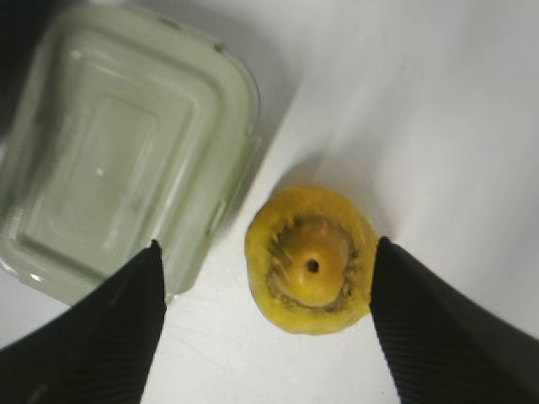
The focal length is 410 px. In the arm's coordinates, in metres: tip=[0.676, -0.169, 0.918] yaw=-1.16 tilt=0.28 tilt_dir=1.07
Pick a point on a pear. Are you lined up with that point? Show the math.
Pear: pixel (312, 257)
Spot straight below the gripper: (286, 225)
Error right in the picture ≈ 0.012 m
Error up in the picture ≈ -0.005 m
Picture right, in the arm's axes = (cos(yaw), sin(yaw)) = (cos(-1.16), sin(-1.16)) = (0.399, -0.917)
Picture up, in the arm's axes = (-sin(yaw), cos(yaw)) = (0.917, 0.399)
Move = error right × picture right + error up × picture up = 0.012 × (0.399, -0.917) + (-0.005) × (0.917, 0.399) = (0.000, -0.013) m
Target = tip + move = (0.676, -0.169) + (0.000, -0.013) = (0.676, -0.182) m
Distance to move = √(0.000² + (-0.013)²) = 0.013 m
Lined up (within 0.02 m)? 0.013 < 0.02, so yes
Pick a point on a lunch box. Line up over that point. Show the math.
Lunch box: pixel (110, 168)
Spot straight below the gripper: (286, 225)
Error right in the picture ≈ -0.076 m
Error up in the picture ≈ 0.021 m
Picture right, in the arm's axes = (cos(yaw), sin(yaw)) = (cos(-1.16), sin(-1.16)) = (0.399, -0.917)
Picture up, in the arm's axes = (-sin(yaw), cos(yaw)) = (0.917, 0.399)
Move = error right × picture right + error up × picture up = -0.076 × (0.399, -0.917) + 0.021 × (0.917, 0.399) = (-0.011, 0.078) m
Target = tip + move = (0.676, -0.169) + (-0.011, 0.078) = (0.665, -0.091) m
Distance to move = √((-0.011)² + 0.078²) = 0.079 m
Lined up already (within 0.02 m)? 0.079 ≥ 0.02, so no
